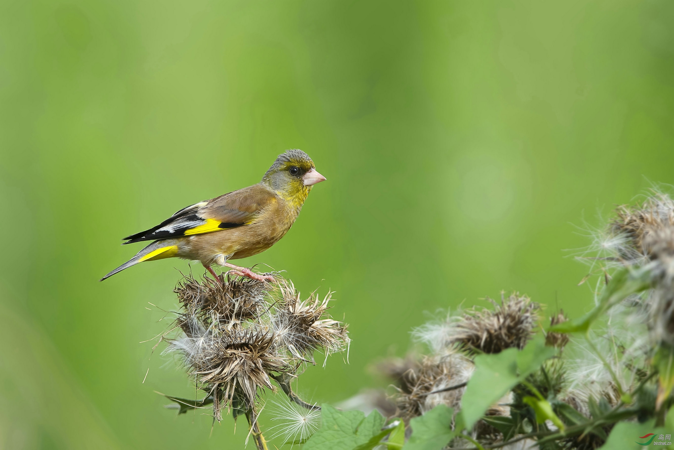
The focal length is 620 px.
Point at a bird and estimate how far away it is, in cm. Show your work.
Pixel: (234, 220)
Edges: (100, 279), (325, 177)
Apparent span = √((325 − 100)² + (279 − 177)²) = 247 px
Actual span ≈ 13.5 cm
Depth = focal length × actual span ÷ apparent span = 620 × 13.5 ÷ 247 = 33.9 cm
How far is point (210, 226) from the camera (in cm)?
33.1
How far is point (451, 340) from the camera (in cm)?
24.0
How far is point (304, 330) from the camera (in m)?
0.26
